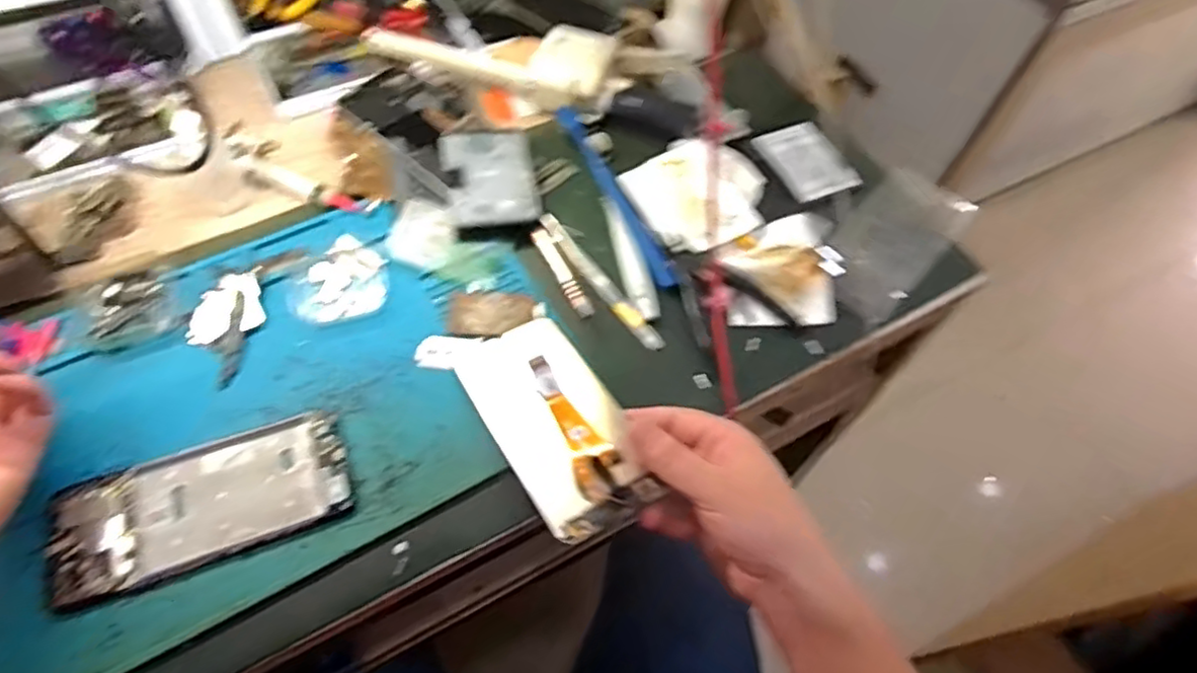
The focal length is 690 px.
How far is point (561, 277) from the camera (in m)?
0.507
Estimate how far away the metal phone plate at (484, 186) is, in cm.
53.8
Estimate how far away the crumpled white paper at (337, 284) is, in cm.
49.3
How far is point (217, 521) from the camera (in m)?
0.405
